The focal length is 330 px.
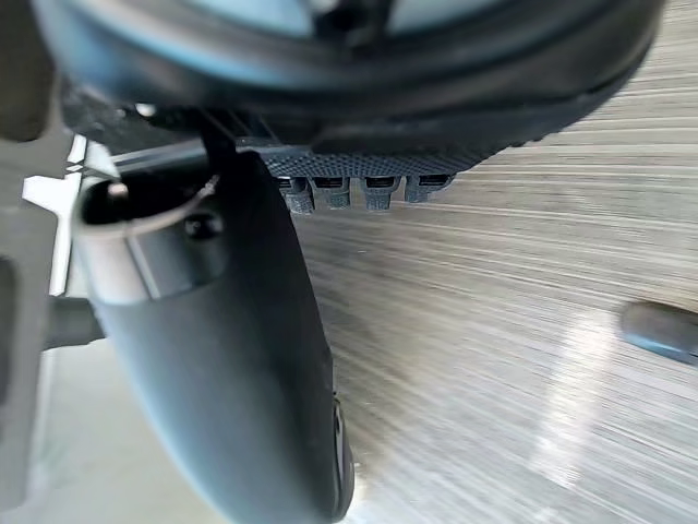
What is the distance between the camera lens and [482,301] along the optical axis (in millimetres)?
629

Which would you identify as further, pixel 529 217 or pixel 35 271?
pixel 529 217

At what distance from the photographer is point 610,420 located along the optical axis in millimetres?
493

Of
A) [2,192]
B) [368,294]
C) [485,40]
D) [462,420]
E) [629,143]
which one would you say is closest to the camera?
[485,40]

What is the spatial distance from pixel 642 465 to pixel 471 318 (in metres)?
0.318

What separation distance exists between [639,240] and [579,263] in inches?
3.28

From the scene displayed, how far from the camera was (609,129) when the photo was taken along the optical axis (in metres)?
0.523

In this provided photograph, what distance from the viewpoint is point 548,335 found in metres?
0.557

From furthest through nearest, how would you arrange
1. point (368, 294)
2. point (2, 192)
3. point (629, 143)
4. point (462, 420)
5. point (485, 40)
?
point (368, 294), point (462, 420), point (629, 143), point (2, 192), point (485, 40)

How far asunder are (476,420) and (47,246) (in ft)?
2.280

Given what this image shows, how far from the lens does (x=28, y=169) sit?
320 millimetres

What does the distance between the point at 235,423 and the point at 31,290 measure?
1.404ft

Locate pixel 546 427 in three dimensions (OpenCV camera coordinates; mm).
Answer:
(320, 264, 546)

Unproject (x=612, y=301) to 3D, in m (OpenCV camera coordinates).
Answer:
(0.397, 0.050, 0.504)

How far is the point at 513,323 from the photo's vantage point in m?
0.593

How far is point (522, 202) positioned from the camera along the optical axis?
59.8 centimetres

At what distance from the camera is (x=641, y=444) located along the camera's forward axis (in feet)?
1.527

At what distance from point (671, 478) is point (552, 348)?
219 millimetres

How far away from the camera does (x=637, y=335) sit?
47.9 cm

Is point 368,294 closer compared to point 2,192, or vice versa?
point 2,192

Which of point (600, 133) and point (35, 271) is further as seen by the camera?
point (600, 133)

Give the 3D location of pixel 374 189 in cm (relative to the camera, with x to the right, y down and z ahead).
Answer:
(0.7, -2.7, 11.3)

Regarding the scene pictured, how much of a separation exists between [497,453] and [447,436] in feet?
0.314
